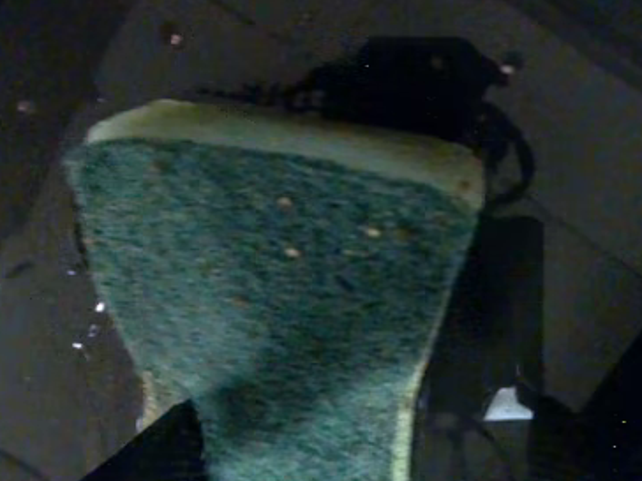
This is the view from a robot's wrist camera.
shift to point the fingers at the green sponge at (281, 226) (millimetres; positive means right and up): (-11, 38)
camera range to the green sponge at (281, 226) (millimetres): 78
